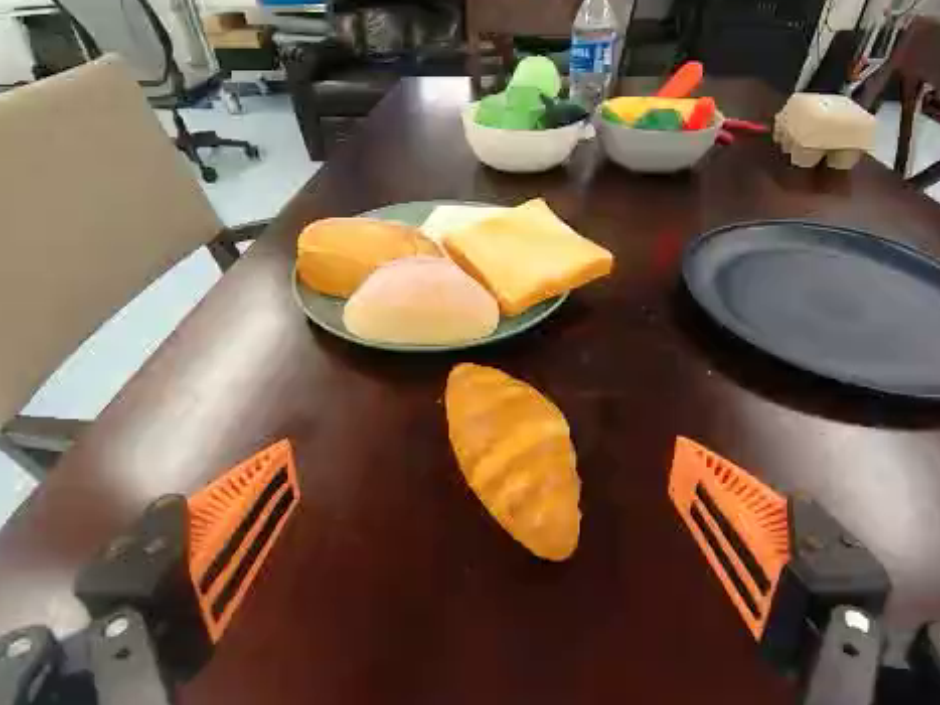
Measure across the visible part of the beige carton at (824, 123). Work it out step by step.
Actual span: about 9.6 cm
Opposite edges: (823, 161), (826, 94)
Apparent span = sqrt((826 - 823)^2 + (161 - 94)^2) = 67 px
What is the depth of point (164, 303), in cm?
175.3
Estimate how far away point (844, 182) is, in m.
0.623
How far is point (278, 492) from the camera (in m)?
0.168
